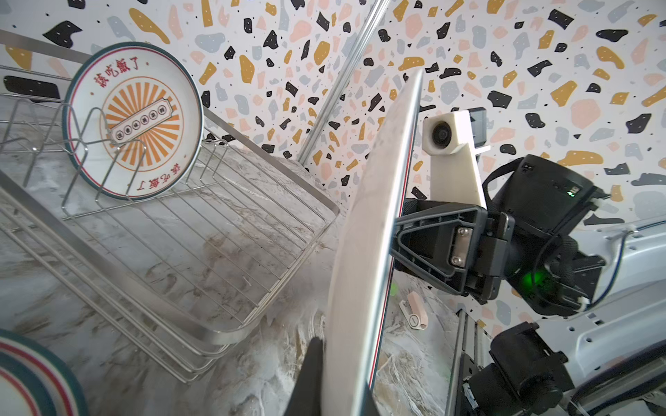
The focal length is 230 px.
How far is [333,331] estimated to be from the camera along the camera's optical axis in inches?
2.67

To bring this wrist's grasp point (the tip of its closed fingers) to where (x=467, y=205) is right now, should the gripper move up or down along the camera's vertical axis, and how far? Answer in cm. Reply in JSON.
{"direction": "up", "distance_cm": 6.1}

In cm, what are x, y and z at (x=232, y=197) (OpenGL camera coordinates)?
(-19.2, 4.0, -46.2)

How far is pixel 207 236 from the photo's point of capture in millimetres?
348

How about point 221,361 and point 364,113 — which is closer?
point 221,361

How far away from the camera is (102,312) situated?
205 millimetres

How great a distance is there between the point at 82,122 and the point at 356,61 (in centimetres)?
76.1

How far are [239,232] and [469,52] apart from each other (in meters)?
0.77

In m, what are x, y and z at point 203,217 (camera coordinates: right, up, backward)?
(-0.201, 0.002, -0.373)

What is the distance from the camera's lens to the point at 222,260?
0.33 m

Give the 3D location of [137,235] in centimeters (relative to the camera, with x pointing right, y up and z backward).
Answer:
(-23.5, -1.8, -28.6)

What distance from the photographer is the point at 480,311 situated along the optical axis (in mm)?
662

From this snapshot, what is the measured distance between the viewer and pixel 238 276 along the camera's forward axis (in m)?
0.32

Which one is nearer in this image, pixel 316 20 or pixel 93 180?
pixel 93 180

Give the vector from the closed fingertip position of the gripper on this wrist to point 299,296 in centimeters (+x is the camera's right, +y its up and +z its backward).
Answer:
(-4.5, -6.1, -26.6)

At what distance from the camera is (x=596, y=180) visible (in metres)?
0.55

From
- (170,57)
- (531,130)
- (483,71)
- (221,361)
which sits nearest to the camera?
(221,361)

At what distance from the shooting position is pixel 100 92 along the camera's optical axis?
0.969 ft

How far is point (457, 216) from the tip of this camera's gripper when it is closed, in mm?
143

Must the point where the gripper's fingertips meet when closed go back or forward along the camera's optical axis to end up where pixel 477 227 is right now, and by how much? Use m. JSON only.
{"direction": "forward", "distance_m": 0.087}

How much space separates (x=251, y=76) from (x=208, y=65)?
110 mm

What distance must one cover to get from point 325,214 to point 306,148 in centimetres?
36.9

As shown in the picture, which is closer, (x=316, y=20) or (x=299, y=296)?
(x=299, y=296)

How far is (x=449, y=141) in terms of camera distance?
0.20 metres

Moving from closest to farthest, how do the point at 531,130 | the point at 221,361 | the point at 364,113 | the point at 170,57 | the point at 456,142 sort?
the point at 456,142, the point at 221,361, the point at 170,57, the point at 531,130, the point at 364,113

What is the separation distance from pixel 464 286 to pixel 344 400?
167 mm

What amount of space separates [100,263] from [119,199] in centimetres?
19.8
